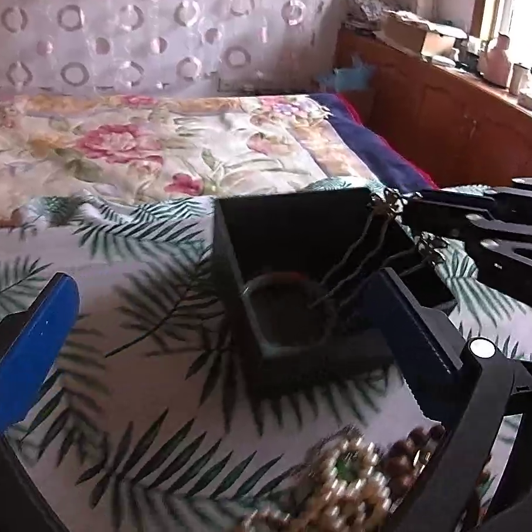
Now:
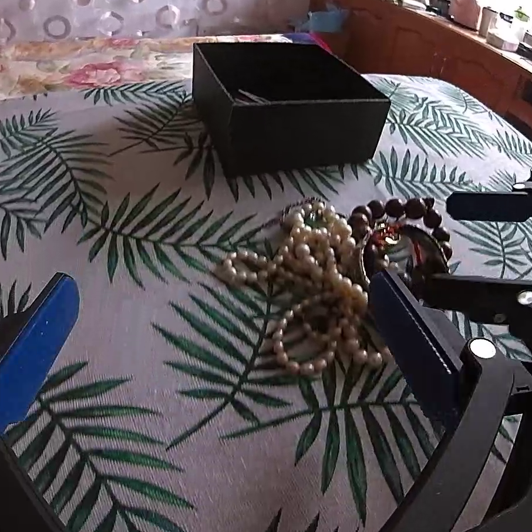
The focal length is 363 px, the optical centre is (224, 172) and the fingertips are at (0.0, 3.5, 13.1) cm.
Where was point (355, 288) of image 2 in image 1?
out of view
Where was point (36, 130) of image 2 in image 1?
[22, 293]
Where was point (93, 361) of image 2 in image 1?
out of view
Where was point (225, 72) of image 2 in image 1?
[249, 244]
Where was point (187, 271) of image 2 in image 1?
[200, 530]
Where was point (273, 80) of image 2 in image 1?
[303, 241]
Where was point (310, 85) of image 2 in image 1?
[344, 240]
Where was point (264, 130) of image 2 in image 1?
[301, 366]
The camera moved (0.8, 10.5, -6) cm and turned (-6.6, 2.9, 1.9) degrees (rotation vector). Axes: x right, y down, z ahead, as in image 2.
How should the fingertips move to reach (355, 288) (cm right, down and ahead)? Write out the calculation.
Match in image 1: out of view, so can't triangulate
Estimated depth ≈ 15.3 cm
Right of the camera ≈ 6.0 cm
Down from the camera ≈ 5.3 cm
From the fingertips = (right, down, depth) - fingertips = (6.0, 5.3, 15.3) - (0.0, 3.5, 13.1) = (6.0, 1.8, 2.2) cm
If I closed now, would that point be between the fingertips? no
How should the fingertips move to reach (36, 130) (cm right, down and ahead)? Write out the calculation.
Match in image 1: (22, 293)
Lens distortion: too large to triangulate
Estimated depth ≈ 28.6 cm
Right of the camera ≈ -16.5 cm
Down from the camera ≈ -3.7 cm
From the fingertips = (right, down, depth) - fingertips = (-16.5, -3.7, 28.6) - (0.0, 3.5, 13.1) = (-16.5, -7.2, 15.5) cm
If I closed now, would that point be between the fingertips? no
